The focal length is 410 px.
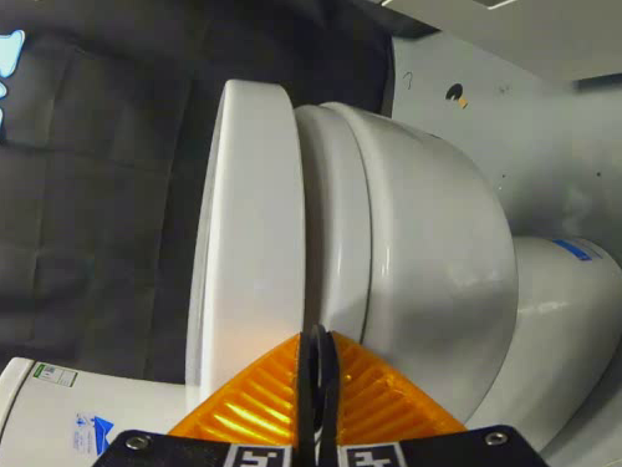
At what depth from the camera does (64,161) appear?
2.996ft

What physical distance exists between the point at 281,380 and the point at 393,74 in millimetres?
1190

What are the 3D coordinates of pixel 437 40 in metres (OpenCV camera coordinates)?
(0.325, -0.556, 0.895)

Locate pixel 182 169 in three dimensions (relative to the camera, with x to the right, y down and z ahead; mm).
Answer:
(-330, -176, 992)

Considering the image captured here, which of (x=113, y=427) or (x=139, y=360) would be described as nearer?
(x=113, y=427)

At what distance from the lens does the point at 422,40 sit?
37.94 inches

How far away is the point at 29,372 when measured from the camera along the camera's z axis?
0.469 meters

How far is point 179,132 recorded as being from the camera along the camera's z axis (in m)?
0.975

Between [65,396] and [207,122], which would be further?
[207,122]

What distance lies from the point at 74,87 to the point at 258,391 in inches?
43.14

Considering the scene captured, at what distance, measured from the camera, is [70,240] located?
0.947 m

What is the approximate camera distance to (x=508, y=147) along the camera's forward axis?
0.639 m

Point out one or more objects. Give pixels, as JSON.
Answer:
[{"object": "tank", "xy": [64, 435]}, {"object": "white toilet lid", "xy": [250, 237]}]

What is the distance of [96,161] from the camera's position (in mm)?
935

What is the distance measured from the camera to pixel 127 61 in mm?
907

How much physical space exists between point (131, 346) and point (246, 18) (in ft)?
3.574

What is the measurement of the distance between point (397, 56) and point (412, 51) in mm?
94

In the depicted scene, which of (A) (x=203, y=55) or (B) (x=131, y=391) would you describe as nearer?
(B) (x=131, y=391)
